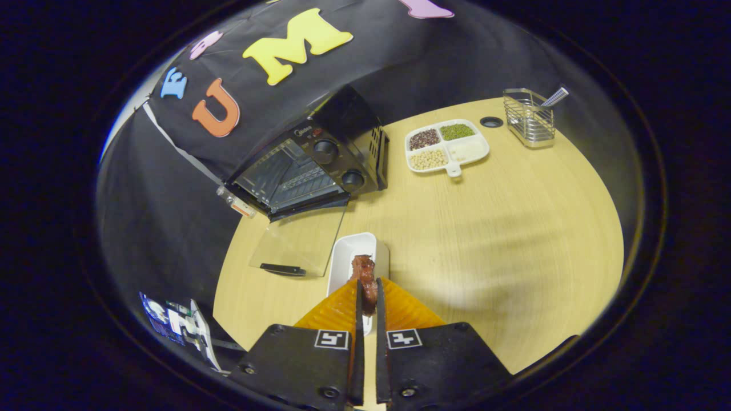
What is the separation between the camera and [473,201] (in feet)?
0.785

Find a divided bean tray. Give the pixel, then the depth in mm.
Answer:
[446, 147], 305 mm

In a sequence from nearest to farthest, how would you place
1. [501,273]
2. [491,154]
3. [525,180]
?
[501,273] < [525,180] < [491,154]

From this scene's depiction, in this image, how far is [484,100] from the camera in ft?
1.203

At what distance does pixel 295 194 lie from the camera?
41.9 centimetres

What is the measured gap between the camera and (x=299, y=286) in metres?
0.299

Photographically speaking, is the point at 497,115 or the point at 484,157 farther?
the point at 497,115

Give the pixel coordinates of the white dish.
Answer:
[351,257]

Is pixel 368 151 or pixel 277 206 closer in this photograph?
pixel 368 151

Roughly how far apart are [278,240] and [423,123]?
1.670ft

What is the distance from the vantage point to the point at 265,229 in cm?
49.9

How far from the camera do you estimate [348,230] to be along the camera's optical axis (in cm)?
32.5

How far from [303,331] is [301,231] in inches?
13.79

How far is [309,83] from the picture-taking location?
446 mm

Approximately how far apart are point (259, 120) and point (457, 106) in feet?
2.349

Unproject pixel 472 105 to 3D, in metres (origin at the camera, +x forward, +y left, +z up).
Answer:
(0.379, -0.288, 0.336)

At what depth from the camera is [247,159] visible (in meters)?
0.285

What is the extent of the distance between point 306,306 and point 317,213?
0.226 m

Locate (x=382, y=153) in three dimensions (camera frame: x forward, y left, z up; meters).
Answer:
(0.377, -0.025, 0.135)
